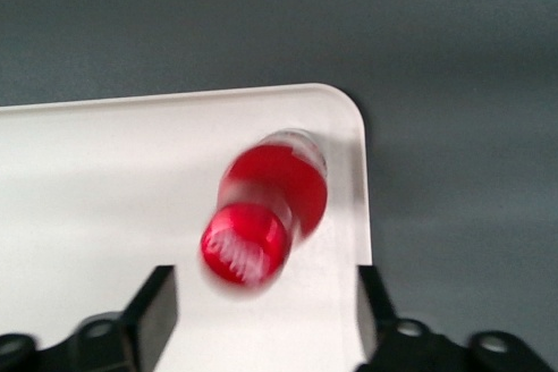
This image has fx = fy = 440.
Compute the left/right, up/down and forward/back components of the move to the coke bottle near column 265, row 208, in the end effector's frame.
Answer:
0.1 cm right, 2.0 cm up, 2.5 cm forward
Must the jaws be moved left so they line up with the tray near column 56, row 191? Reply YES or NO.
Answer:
YES
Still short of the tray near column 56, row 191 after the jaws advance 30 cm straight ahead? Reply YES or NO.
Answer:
NO
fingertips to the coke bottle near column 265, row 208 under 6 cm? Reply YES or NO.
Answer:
YES
